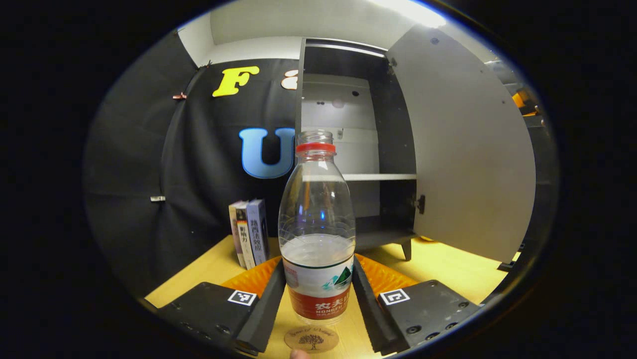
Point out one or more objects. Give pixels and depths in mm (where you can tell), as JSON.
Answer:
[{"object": "table", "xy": [448, 271]}, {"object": "cabinet", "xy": [348, 144], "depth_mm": 668}, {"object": "coaster", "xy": [311, 339]}, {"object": "bottle", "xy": [317, 234], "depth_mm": 98}]

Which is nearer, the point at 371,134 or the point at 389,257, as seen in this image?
the point at 389,257

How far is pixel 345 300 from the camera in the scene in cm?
10.5

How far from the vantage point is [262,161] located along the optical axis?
775 mm

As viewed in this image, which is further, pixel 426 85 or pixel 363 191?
pixel 363 191

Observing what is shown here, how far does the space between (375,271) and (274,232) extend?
75.5 centimetres

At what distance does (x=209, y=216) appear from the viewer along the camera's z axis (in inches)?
28.00

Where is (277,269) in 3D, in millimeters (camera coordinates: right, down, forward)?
(-31, 79, 107)

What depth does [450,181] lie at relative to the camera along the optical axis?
0.282 metres

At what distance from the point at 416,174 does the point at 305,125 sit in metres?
0.491

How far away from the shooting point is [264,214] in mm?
525

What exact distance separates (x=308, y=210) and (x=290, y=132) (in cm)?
78.7

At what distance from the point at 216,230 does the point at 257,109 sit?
80.8 cm

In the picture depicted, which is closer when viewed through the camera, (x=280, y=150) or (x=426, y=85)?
(x=426, y=85)

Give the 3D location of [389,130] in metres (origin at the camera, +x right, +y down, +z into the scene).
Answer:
(0.298, -0.235, 0.572)

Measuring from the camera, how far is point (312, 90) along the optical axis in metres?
0.665

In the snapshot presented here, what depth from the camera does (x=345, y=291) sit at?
10.2 centimetres

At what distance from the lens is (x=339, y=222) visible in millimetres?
102
